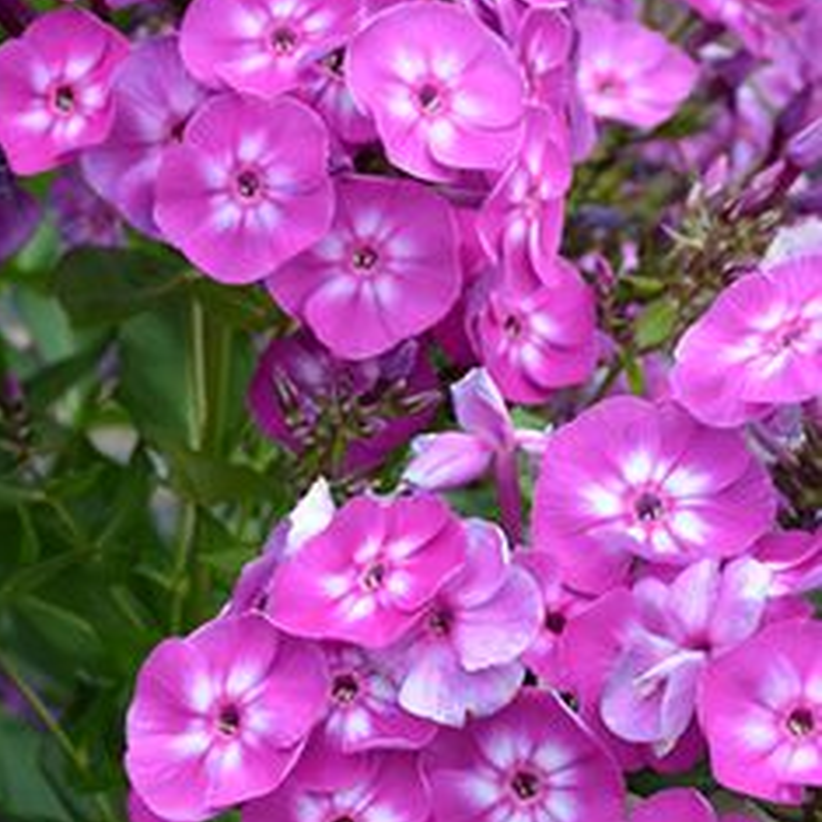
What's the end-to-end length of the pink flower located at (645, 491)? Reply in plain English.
The longest visible dimension of the pink flower located at (645, 491) is 2.9 centimeters.

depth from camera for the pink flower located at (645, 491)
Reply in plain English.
The z-distance from the camera to the pink flower located at (645, 491) is 74.0 centimeters.

